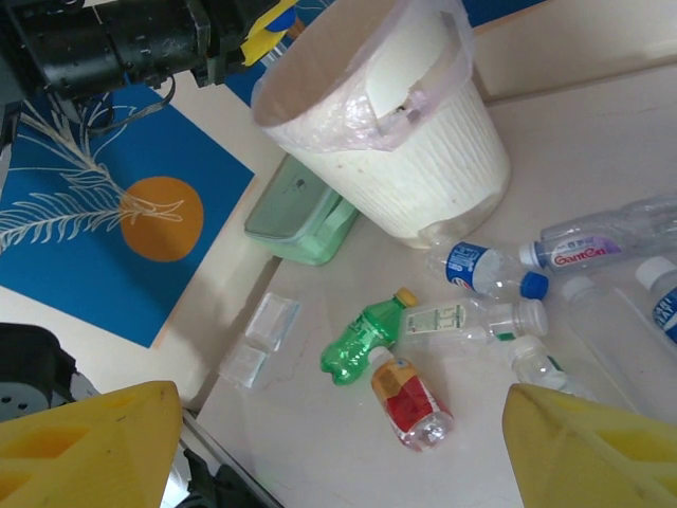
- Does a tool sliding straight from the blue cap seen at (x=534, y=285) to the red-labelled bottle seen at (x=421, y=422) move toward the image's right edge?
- No.
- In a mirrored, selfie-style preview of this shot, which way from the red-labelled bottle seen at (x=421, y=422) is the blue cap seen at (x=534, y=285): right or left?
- Left.
